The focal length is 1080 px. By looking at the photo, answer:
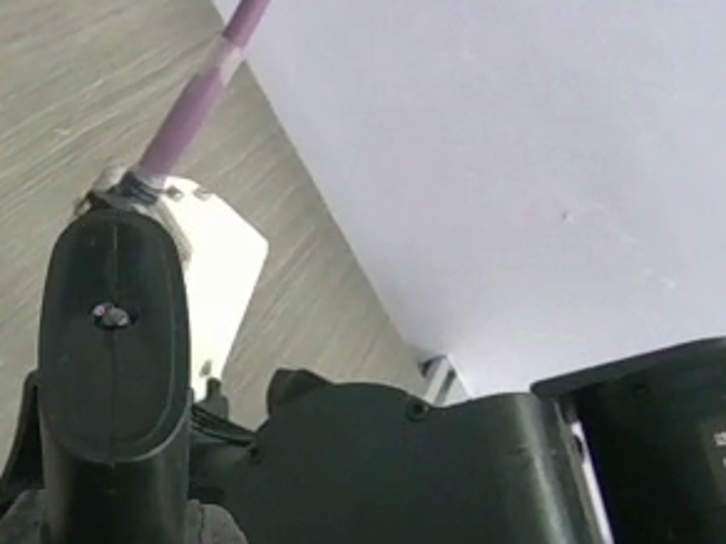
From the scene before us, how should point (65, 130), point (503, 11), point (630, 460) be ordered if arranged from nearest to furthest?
point (630, 460)
point (65, 130)
point (503, 11)

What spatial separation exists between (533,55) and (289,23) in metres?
0.17

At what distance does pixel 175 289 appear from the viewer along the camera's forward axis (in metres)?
0.11

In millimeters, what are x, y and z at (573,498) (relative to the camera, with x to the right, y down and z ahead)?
(39, 44, 215)

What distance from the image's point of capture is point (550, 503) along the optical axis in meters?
0.21

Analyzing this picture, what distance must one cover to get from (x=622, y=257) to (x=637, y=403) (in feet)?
1.78

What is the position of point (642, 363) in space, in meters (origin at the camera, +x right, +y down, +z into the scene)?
(0.067, 0.023, 0.282)

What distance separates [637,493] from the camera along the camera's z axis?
0.873 ft

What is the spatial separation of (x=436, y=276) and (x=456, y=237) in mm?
34

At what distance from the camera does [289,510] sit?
218mm

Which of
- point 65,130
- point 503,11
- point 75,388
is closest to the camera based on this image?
point 75,388

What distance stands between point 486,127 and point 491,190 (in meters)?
0.04

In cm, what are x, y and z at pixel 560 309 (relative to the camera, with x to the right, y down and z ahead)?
(13.8, 2.9, 82.7)

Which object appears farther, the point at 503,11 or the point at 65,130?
the point at 503,11

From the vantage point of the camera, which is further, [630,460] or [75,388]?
[630,460]

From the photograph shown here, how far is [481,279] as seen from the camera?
831mm

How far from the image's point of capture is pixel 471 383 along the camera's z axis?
0.87 m

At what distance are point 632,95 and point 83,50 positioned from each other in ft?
1.19

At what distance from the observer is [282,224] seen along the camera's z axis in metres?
0.73

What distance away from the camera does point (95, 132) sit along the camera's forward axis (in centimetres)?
58.2

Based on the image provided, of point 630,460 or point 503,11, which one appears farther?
point 503,11

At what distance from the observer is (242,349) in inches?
24.74

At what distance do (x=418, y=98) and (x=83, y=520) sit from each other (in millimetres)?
714
